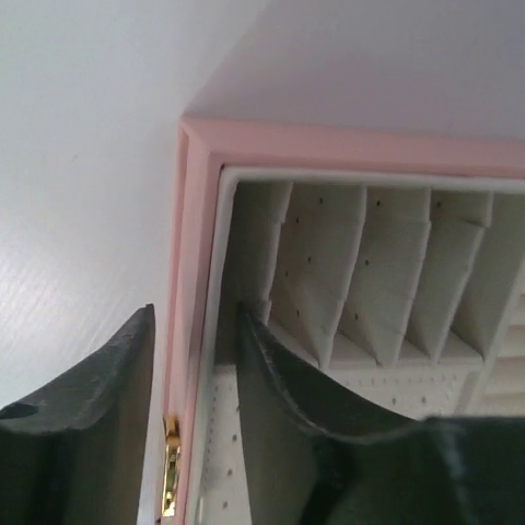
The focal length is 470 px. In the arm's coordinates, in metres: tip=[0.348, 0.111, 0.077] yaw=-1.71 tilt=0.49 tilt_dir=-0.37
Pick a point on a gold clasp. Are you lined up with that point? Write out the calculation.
Gold clasp: at (170, 470)
Where the gripper would land: (194, 316)
Error right in the image ≈ -0.010 m
Error up in the image ≈ -0.054 m
Image right, in the arm's axes = (cos(yaw), sin(yaw)) = (cos(-1.71), sin(-1.71)) = (-0.139, -0.990)
Image up, in the arm's axes = (-sin(yaw), cos(yaw)) = (0.990, -0.139)
Move = error right × image right + error up × image up = -0.010 × (-0.139, -0.990) + (-0.054) × (0.990, -0.139) = (-0.052, 0.017) m
New position = tip + move = (0.348, 0.111) + (-0.052, 0.017) = (0.296, 0.128) m
Distance to move = √((-0.052)² + 0.017²) = 0.055 m
Lined up (within 0.02 m)? 0.055 ≥ 0.02, so no
